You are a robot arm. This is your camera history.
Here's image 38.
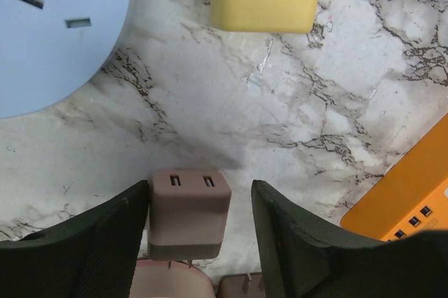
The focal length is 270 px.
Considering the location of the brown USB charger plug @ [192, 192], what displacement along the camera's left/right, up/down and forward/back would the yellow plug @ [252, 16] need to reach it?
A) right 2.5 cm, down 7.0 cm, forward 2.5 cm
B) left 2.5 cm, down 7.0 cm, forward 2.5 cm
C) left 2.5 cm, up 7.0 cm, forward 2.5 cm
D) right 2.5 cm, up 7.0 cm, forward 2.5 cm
B)
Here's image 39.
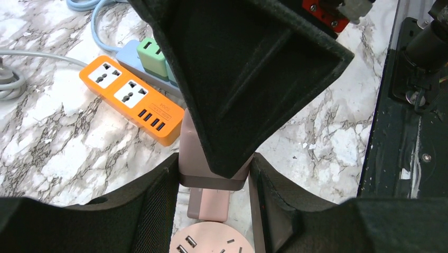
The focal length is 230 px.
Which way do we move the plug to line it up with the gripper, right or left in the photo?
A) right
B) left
A)
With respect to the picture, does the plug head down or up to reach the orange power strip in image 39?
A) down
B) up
A)
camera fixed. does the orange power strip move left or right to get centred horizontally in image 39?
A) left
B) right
B)
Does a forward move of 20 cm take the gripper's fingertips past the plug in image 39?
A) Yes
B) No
A)
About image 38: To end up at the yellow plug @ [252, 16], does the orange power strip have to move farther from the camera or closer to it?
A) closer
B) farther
A)
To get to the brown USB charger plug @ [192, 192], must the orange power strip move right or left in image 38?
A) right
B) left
B)
